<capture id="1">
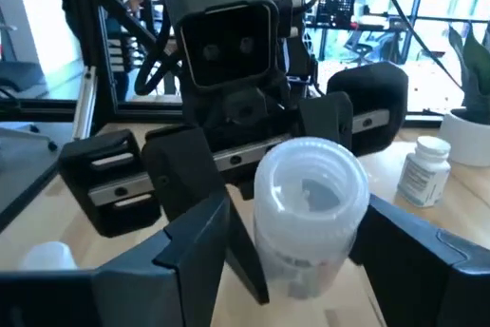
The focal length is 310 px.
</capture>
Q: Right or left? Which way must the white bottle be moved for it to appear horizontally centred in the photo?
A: left
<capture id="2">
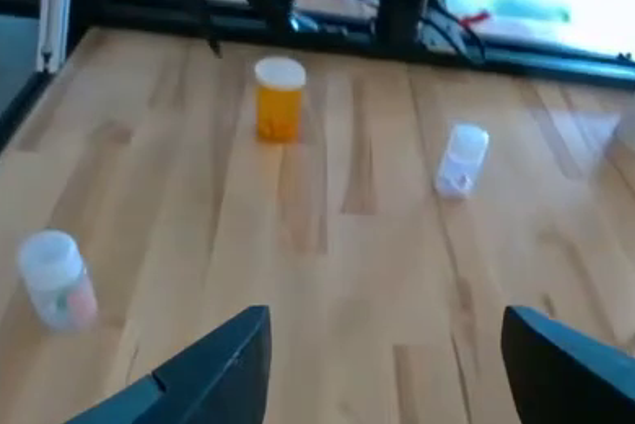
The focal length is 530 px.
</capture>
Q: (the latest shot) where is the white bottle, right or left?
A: left
